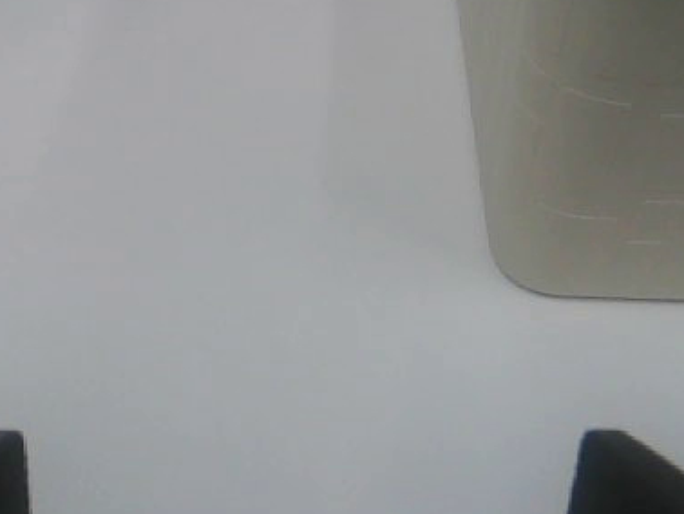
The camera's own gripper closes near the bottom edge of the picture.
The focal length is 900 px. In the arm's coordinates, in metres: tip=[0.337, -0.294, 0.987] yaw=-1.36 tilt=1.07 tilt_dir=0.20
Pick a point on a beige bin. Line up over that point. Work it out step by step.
Beige bin: at (677, 109)
Spot straight below the gripper: below the image
Error right in the image ≈ 0.150 m
Error up in the image ≈ 0.209 m
Image right, in the arm's axes = (cos(yaw), sin(yaw)) = (cos(-1.36), sin(-1.36)) = (0.209, -0.978)
Image up, in the arm's axes = (-sin(yaw), cos(yaw)) = (0.978, 0.209)
Move = error right * image right + error up * image up = 0.150 * (0.209, -0.978) + 0.209 * (0.978, 0.209) = (0.236, -0.103) m
Goal = tip + move = (0.337, -0.294) + (0.236, -0.103) = (0.573, -0.397) m
Distance to move = sqrt(0.236^2 + (-0.103)^2) = 0.257 m
Lined up already (within 0.02 m)? 0.257 >= 0.02, so no
